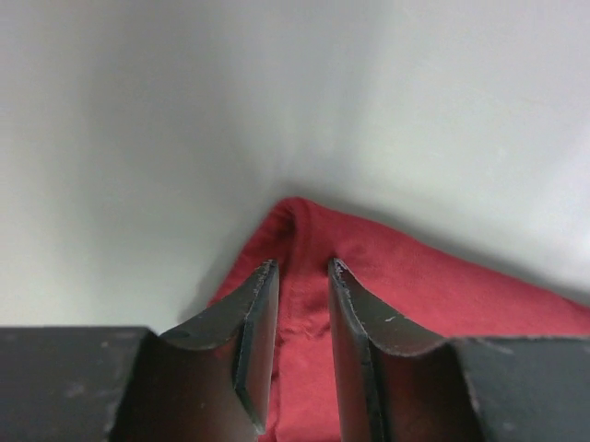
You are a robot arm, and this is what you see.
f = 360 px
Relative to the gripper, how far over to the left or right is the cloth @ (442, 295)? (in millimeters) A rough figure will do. The left/right gap between the gripper fingers and the cloth @ (442, 295) measures 66 mm right.
